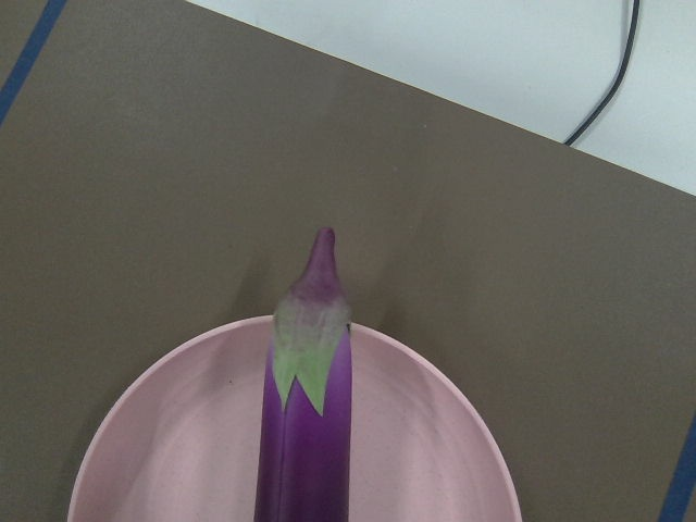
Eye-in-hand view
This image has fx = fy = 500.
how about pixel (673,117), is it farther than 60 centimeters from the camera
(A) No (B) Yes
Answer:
A
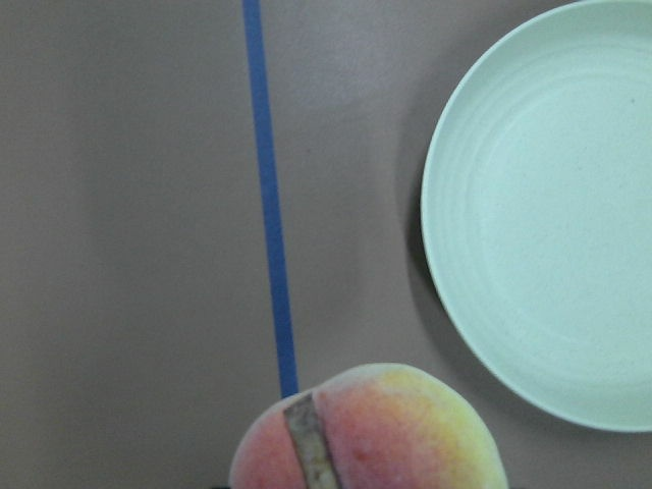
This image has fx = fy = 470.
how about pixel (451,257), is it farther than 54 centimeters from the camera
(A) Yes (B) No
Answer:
B
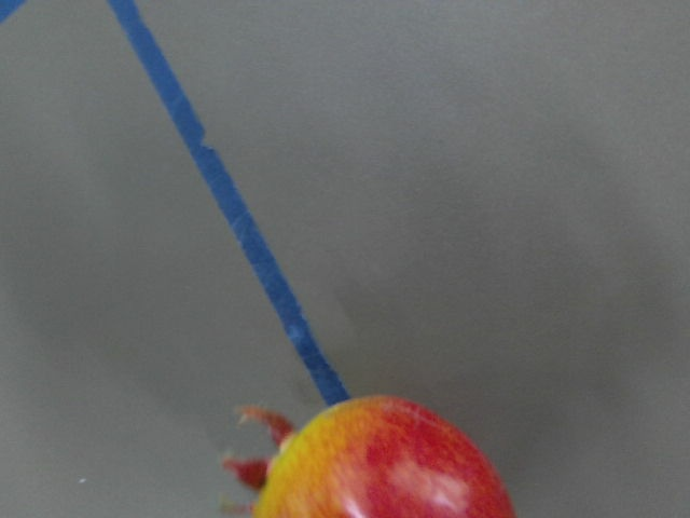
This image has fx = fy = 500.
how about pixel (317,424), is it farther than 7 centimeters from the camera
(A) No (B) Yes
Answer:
B
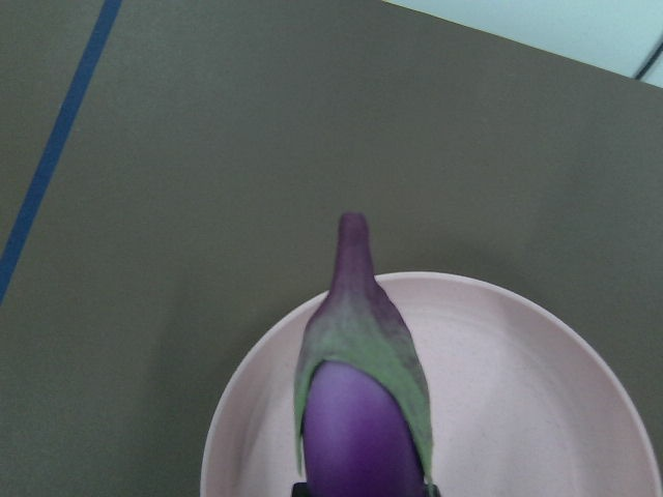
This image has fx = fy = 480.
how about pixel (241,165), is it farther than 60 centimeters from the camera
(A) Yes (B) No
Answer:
B
